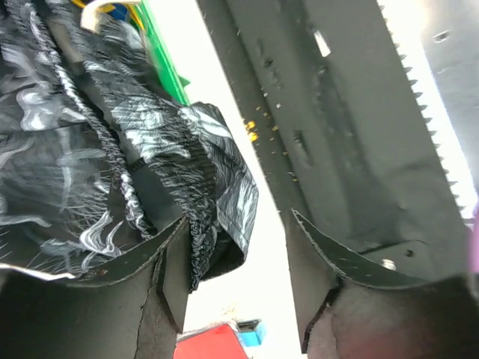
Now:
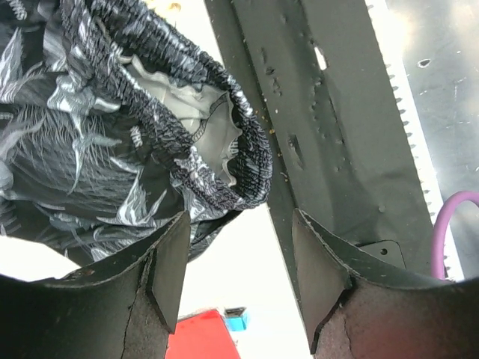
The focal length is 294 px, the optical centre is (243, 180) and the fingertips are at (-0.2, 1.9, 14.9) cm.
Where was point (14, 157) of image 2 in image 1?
[2, 179]
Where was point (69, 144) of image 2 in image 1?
[56, 160]
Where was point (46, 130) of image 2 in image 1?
[32, 148]
